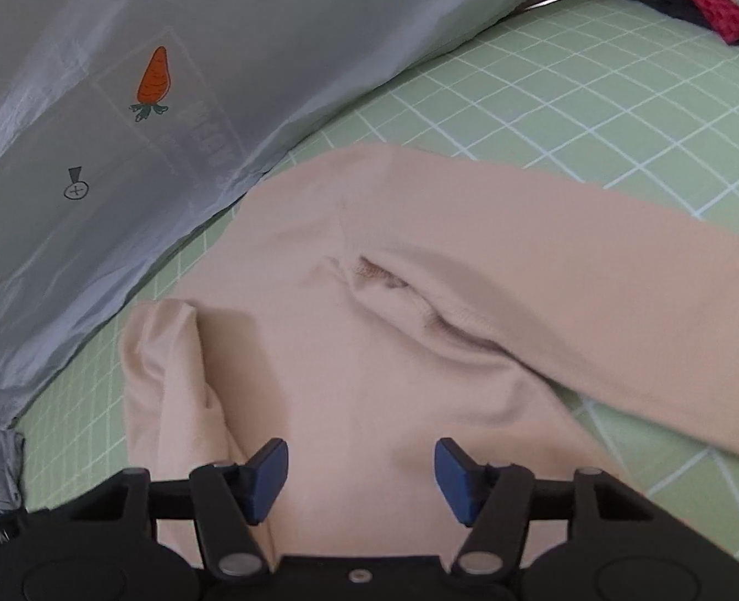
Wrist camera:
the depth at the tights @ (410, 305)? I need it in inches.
About 7.6 in.
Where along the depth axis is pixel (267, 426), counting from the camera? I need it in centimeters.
Maybe 21.9 cm.
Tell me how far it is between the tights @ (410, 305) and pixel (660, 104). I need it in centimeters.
Roughly 23.7 cm in a straight line.
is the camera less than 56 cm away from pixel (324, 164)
Yes.
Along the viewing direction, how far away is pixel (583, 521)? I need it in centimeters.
Depth: 6.2 cm.
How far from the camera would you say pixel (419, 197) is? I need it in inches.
The camera is 10.4 in from pixel (419, 197).
